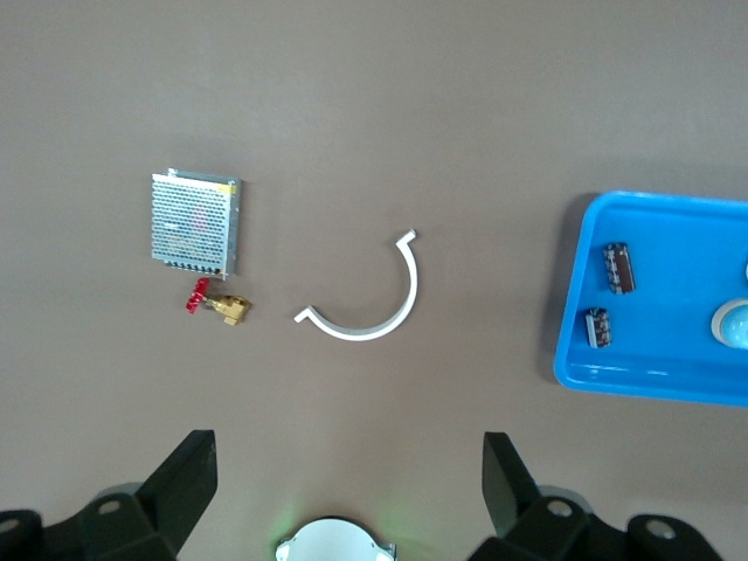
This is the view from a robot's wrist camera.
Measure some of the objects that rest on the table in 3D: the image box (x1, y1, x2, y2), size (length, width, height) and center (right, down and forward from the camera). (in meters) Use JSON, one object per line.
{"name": "brass valve", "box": [186, 277, 251, 326], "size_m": [0.074, 0.042, 0.041], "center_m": [-0.210, 0.031, 0.619]}
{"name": "white curved plastic part", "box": [295, 229, 417, 341], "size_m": [0.192, 0.094, 0.026], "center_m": [-0.002, 0.026, 0.610]}

